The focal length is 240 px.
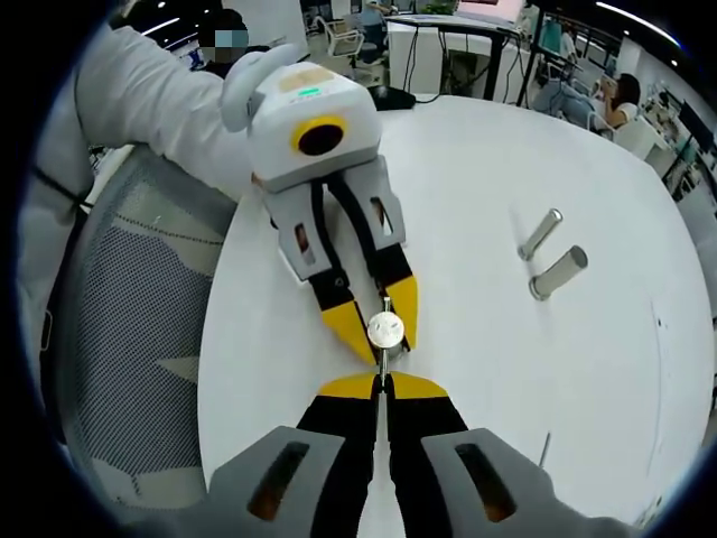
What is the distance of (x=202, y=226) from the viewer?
9.54 inches

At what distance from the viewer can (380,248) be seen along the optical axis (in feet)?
0.473

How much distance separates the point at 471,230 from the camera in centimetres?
21.4

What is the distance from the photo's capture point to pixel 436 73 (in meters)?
1.285

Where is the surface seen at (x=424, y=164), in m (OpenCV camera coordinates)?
(0.062, -0.128, 0.259)

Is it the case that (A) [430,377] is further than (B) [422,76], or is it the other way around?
(B) [422,76]

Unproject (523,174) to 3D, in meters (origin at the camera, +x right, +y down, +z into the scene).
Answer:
(0.201, -0.128, 0.248)

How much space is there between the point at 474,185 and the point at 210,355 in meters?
0.331

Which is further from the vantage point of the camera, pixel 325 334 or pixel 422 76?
pixel 422 76

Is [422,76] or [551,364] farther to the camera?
[422,76]

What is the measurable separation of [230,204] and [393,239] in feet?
0.774

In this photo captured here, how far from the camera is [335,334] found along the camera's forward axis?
181mm

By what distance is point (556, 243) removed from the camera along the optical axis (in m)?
0.201

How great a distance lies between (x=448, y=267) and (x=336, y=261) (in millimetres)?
102

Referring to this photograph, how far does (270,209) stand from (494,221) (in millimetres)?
207

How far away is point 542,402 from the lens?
0.451ft

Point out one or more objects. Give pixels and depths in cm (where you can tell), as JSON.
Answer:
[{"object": "metal pin", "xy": [384, 330], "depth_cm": 11.7}, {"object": "thin cotter pin", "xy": [382, 362]}]

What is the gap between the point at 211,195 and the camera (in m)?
0.232
